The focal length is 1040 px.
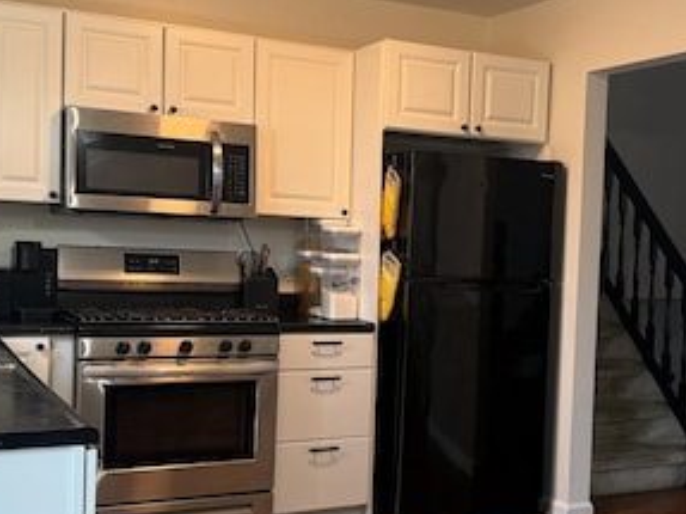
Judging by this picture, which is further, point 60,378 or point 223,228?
point 223,228

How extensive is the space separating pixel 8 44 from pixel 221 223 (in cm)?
120

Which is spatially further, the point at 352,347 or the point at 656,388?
the point at 656,388

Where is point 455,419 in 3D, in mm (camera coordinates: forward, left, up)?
(4567, -501, -724)

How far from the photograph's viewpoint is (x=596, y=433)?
5.40 m

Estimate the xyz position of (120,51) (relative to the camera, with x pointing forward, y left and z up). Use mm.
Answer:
(4468, 890, 836)

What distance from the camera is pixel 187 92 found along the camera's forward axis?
15.0 feet

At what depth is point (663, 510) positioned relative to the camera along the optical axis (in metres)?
4.92

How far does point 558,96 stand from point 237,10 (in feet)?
5.05

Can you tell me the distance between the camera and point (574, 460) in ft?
15.5

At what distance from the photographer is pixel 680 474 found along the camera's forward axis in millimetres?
5460

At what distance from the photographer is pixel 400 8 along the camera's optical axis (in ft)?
17.3

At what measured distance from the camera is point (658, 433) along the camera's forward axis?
554 centimetres

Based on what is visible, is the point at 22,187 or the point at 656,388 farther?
the point at 656,388

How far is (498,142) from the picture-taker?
5088mm

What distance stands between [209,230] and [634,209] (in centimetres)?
260

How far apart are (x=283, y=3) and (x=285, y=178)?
2.93ft

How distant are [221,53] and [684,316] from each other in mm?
3093

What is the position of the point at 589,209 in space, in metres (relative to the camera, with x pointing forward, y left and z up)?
(4.70, -1.14, 0.22)

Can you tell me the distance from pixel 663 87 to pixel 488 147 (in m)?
2.00

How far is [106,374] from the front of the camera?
4.11 metres
